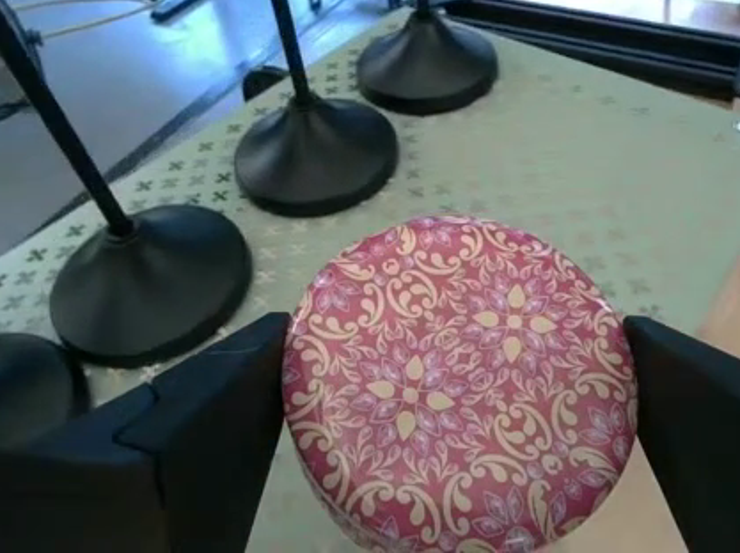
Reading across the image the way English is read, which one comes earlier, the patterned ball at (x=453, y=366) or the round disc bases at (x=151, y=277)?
The round disc bases

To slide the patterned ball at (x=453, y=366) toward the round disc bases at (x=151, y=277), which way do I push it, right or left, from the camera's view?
Left

